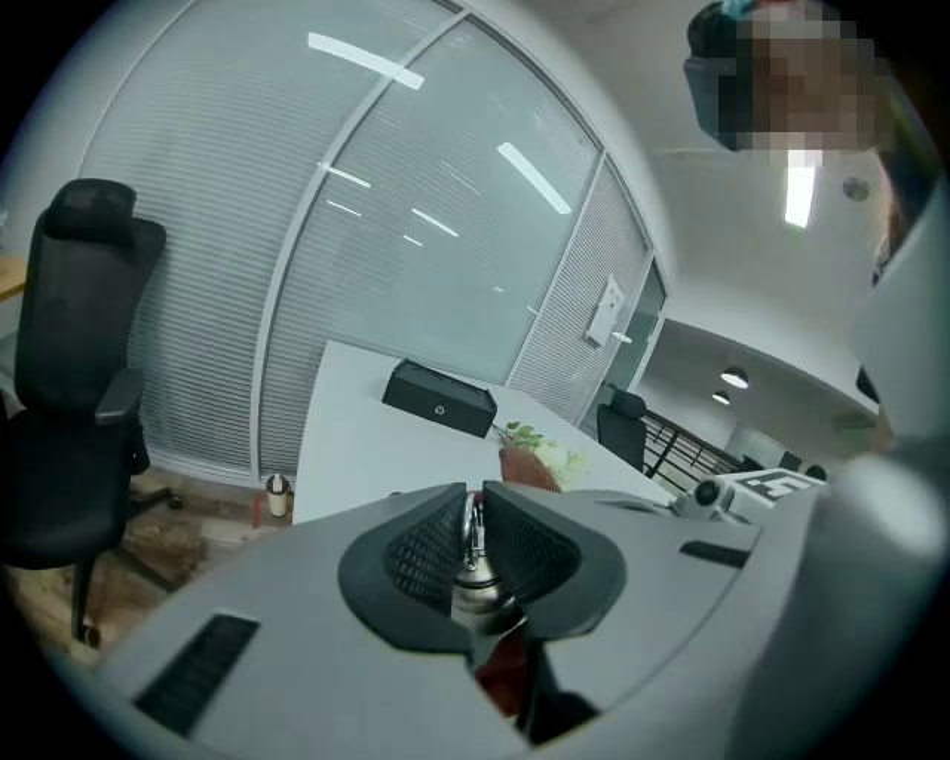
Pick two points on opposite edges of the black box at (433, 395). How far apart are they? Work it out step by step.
Real span ≈ 23.6 cm
Endpoints: (391, 379), (493, 419)
Apparent span = sqrt((493 - 391)^2 + (419 - 379)^2) = 110 px
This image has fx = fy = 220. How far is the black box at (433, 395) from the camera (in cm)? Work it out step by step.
Distance from the camera = focal length * real span / apparent span = 220 * 23.6 / 110 = 47.2 cm
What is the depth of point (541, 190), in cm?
86.0
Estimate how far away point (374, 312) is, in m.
0.749
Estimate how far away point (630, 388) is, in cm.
226.4
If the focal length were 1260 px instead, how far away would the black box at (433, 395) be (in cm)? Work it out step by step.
Distance from the camera = focal length * real span / apparent span = 1260 * 23.6 / 110 = 270.3 cm
